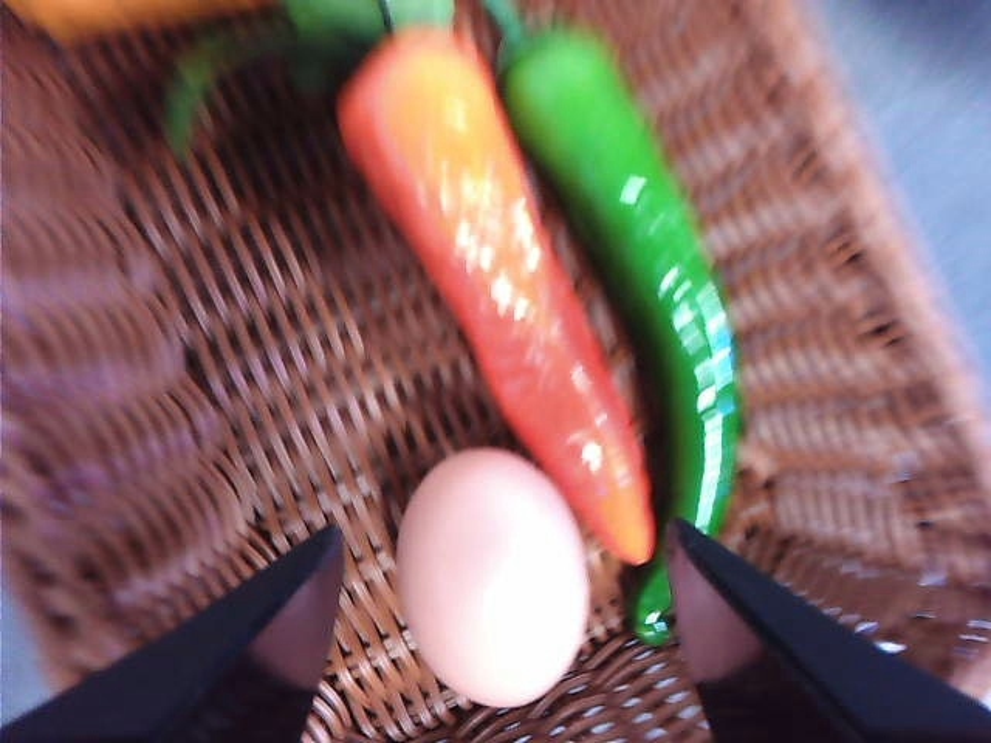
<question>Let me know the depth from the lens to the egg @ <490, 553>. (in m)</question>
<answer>Around 0.152 m.</answer>
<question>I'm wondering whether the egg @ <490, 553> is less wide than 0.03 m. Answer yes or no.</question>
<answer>No</answer>
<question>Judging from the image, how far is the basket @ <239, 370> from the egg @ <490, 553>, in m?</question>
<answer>About 0.083 m, straight-line.</answer>
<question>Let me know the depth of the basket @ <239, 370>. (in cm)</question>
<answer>Approximately 18.3 cm.</answer>
